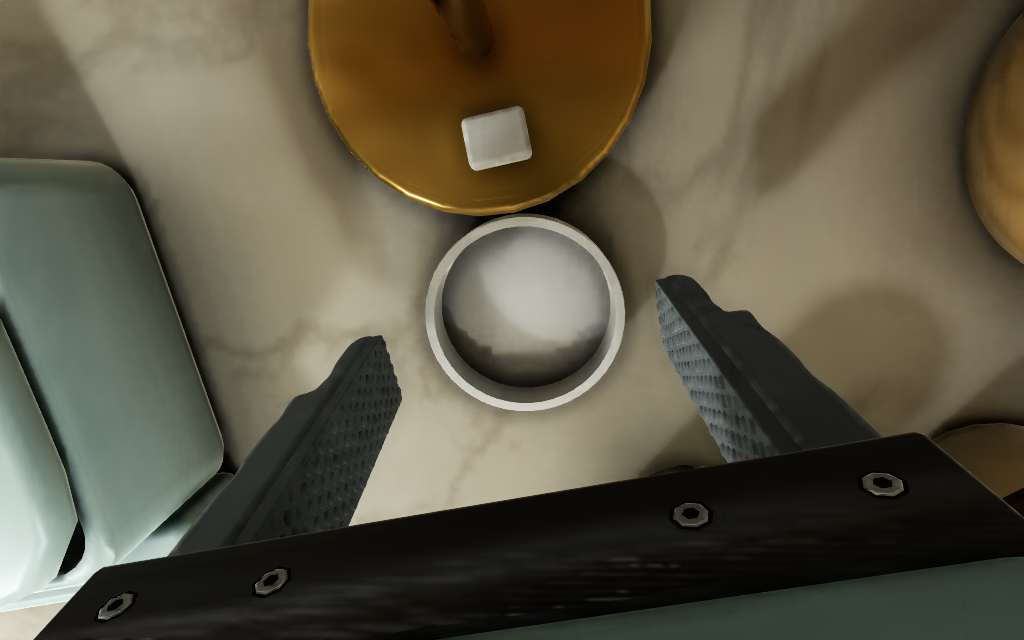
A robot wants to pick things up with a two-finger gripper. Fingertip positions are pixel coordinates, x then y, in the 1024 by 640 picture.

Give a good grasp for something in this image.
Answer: [[444, 145], [549, 135]]

